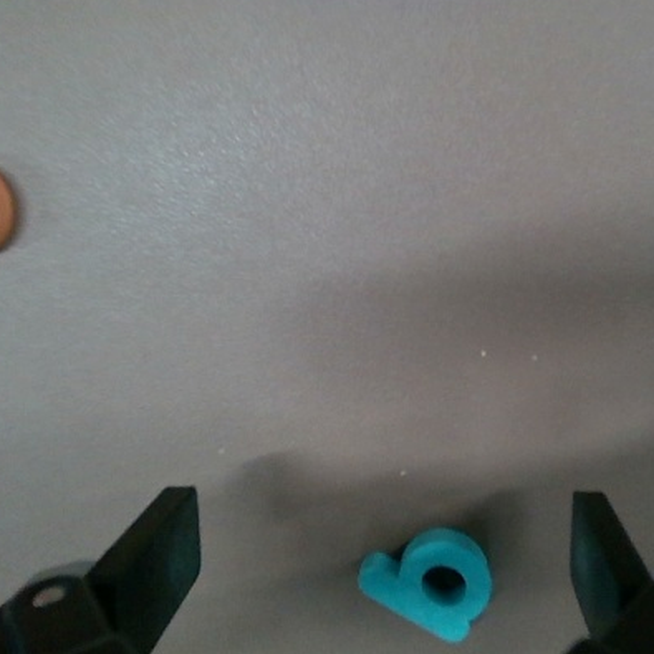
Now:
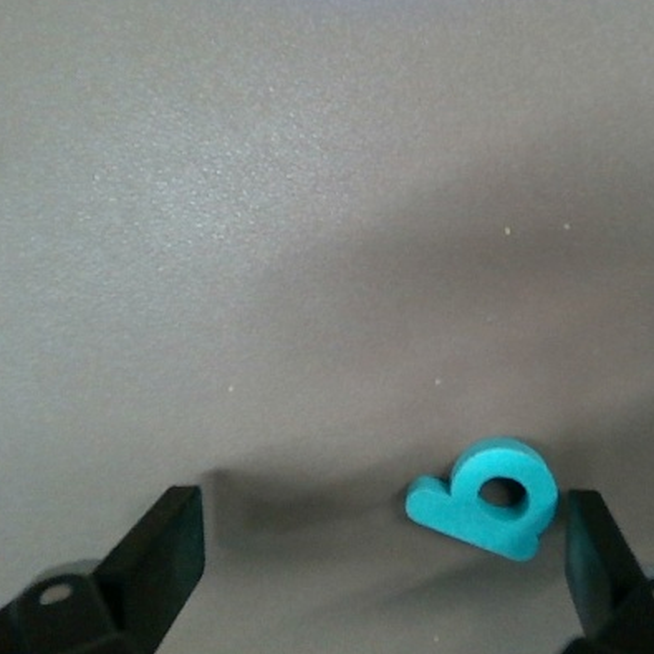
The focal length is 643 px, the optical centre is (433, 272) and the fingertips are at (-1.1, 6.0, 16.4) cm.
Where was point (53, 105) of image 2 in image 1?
[104, 157]
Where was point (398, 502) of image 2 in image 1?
[352, 573]
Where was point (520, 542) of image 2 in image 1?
[454, 625]
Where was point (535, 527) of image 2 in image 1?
[468, 613]
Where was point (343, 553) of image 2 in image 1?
[297, 611]
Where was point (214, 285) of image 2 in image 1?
[229, 319]
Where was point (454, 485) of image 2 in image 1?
[403, 568]
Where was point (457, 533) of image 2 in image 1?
[399, 610]
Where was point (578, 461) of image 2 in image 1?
[517, 552]
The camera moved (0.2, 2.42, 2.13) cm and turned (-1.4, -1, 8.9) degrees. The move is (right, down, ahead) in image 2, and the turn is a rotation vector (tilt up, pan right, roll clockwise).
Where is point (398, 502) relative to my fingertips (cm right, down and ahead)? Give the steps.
Same point in image 1: (352, 573)
Lens distortion: small
Corrected for the turn = (352, 573) rotated by (1.4, 1, -8.9) degrees = (410, 562)
Parallax in y = 562 - 502 = 60 px
Pixels from centre = 562 - 272 = 290 px
Depth = (focal length × move down - pixels from centre × move ahead) / parallax = (643 × 2.42 - 290 × 2.13) / 60 = (1556.06 - 617.7) / 60 = 938.36 / 60 = 15.6 cm
Right of the camera = (x - centre x) × depth / focal length = (398 - 433) × 15.6 / 643 = -0.8 cm
Down from the camera = (y - centre y) × depth / focal length = (502 - 272) × 15.6 / 643 = 5.6 cm
From the fingertips = (right, down, depth) - fingertips = (-0.8, 5.6, 15.6) - (-1.1, 6.0, 16.4) = (0.3, -0.4, -0.8) cm
Between the fingers? yes
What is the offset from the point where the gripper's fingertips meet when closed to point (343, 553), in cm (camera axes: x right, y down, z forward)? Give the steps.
Same point in image 1: (297, 611)
Lens distortion: small
Corrected for the turn = (297, 611) rotated by (1.4, 1, -8.9) degrees = (362, 606)
Parallax in y = 606 - 553 = 53 px
Pixels from centre = 606 - 272 = 334 px
Depth = (focal length × move down - pixels from centre × move ahead) / parallax = (643 × 2.42 - 334 × 2.13) / 53 = (1556.06 - 711.42) / 53 = 844.64 / 53 = 15.9 cm
Right of the camera = (x - centre x) × depth / focal length = (343 - 433) × 15.9 / 643 = -2.2 cm
Down from the camera = (y - centre y) × depth / focal length = (553 - 272) × 15.9 / 643 = 6.9 cm
From the fingertips = (right, down, depth) - fingertips = (-2.2, 6.9, 15.9) - (-1.1, 6.0, 16.4) = (-1.1, 0.9, -0.5) cm
Between the fingers? maybe
